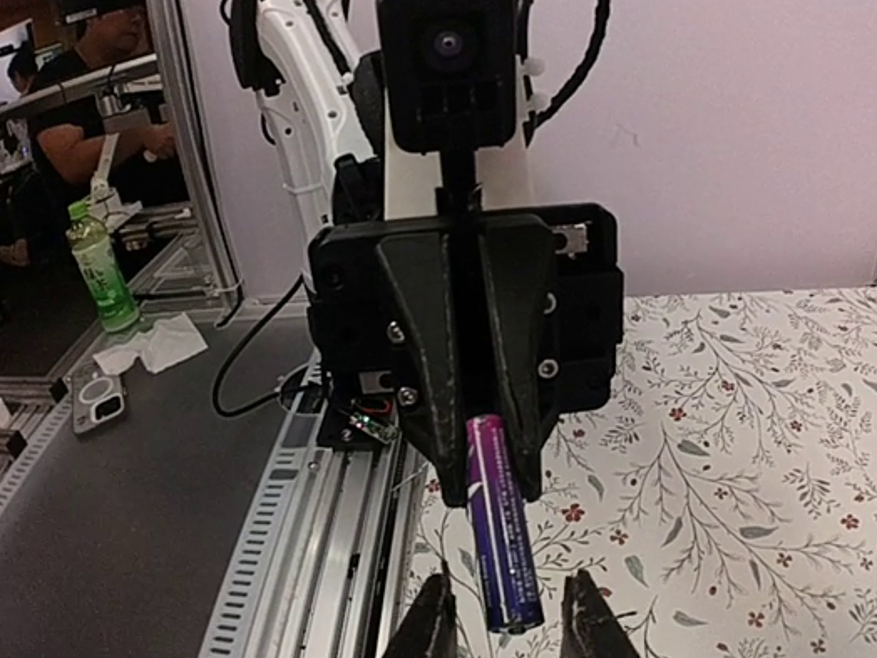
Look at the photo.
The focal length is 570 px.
How far left/right must the TCP travel to sit in line with the battery located at (494, 501)? I need it in centimeters. Tell me briefly. Maybe 0.2cm left.
To aim at the battery located at (494, 501), must I shift up or down in what my camera sees? Tell me briefly. Go up.
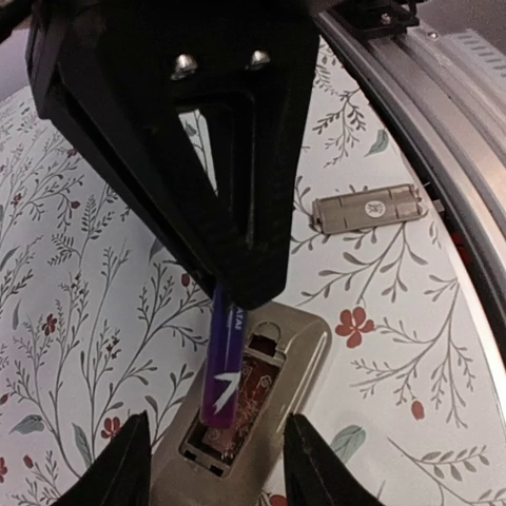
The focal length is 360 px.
To aim at the dark purple battery located at (222, 366), must I shift up or down in what my camera sees? Tell me briefly. Go up.
